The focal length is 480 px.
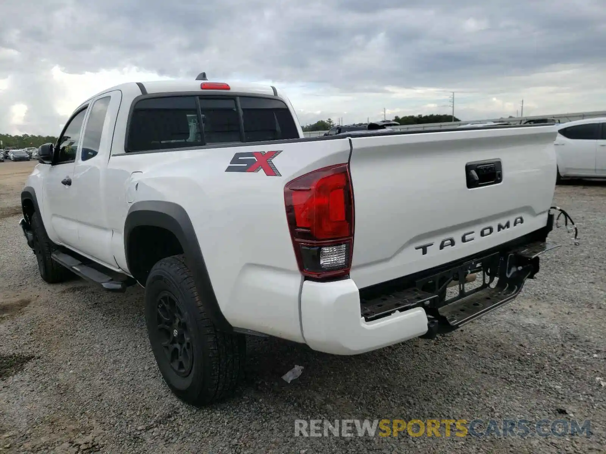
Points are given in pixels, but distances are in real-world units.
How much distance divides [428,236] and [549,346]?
1.77 metres

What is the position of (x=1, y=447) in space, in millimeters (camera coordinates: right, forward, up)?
(-1652, 2637, -1210)

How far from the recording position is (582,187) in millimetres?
12016

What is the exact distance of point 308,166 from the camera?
209cm

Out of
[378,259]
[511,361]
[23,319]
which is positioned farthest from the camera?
[23,319]

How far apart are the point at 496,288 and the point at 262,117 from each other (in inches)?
100.0

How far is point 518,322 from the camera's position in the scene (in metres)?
3.98

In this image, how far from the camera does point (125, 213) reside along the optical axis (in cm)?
332

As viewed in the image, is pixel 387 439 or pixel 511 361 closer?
pixel 387 439

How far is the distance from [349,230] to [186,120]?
2.36 meters

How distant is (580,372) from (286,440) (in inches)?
78.2

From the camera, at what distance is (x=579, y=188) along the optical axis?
39.3ft

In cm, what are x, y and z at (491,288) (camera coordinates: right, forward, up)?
(123, 314, -40)

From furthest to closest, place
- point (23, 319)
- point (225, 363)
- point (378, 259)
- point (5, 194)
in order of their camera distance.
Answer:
point (5, 194) > point (23, 319) > point (225, 363) > point (378, 259)

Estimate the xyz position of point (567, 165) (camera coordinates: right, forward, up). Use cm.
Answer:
(656, 1190, 151)

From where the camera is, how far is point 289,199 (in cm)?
212

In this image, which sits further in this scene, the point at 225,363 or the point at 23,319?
the point at 23,319

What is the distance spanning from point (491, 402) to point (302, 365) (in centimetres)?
124

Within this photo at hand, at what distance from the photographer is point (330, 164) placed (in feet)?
6.81

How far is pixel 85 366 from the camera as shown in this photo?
3547 mm

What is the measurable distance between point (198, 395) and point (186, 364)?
0.20m

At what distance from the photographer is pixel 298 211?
2102mm
